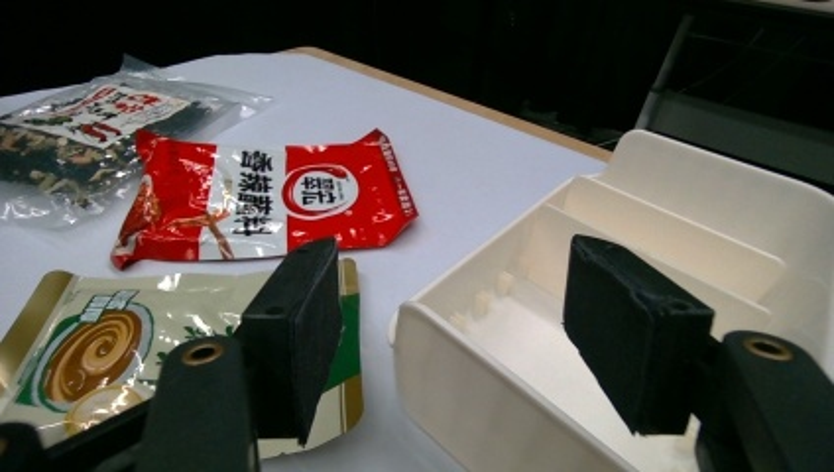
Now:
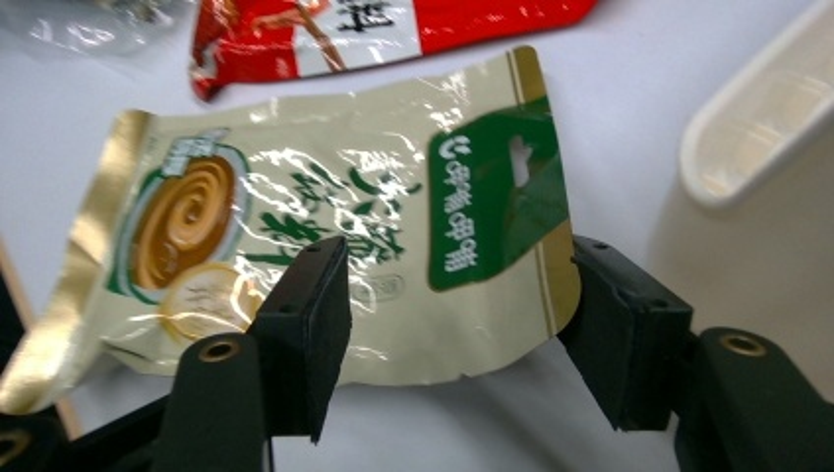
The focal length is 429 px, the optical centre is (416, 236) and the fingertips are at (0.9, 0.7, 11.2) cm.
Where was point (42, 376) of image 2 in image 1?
out of view
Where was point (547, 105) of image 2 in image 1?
[358, 296]
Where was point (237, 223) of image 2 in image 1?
[137, 358]
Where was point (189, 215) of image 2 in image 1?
[101, 350]
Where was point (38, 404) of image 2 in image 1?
out of view
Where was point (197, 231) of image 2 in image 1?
[106, 362]
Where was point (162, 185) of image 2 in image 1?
[78, 328]
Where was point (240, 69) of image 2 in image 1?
[153, 251]
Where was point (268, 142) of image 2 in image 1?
[169, 303]
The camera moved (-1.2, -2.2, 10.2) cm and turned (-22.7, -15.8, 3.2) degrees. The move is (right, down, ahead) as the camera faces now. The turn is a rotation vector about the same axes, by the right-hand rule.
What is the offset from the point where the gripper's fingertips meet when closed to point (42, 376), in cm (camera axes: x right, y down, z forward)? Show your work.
In image 1: out of view, so can't triangulate
Depth by eye ≈ 12.8 cm
Right of the camera = (x - centre x) * depth / focal length = (42 - 416) * 12.8 / 429 = -11.2 cm
Down from the camera = (y - centre y) * depth / focal length = (376 - 236) * 12.8 / 429 = 4.2 cm
Offset = (right, down, depth) - fingertips = (-11.2, 4.2, 12.8) - (0.9, 0.7, 11.2) = (-12.1, 3.5, 1.6) cm
Between the fingers? no
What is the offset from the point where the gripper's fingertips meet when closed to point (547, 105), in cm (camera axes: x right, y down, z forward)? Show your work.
In image 1: (358, 296)
Lens distortion: small
Without the rotation = (358, 296) rotated by (22.7, 15.8, -3.2) degrees = (477, 122)
Shift in x = 477 - 547 = -70 px
Pixels from centre = 477 - 416 = 61 px
Depth = (focal length * move right - pixels from centre * move ahead) / shift = (429 * (-1.2) - 61 * 10.2) / (-70) = (-514.8 - 622.2) / (-70) = -1137 / (-70) = 16.2 cm
Right of the camera = (x - centre x) * depth / focal length = (547 - 416) * 16.2 / 429 = 4.9 cm
Down from the camera = (y - centre y) * depth / focal length = (105 - 236) * 16.2 / 429 = -4.9 cm
Offset = (right, down, depth) - fingertips = (4.9, -4.9, 16.2) - (0.9, 0.7, 11.2) = (4.0, -5.6, 5.0) cm
Between the fingers? no
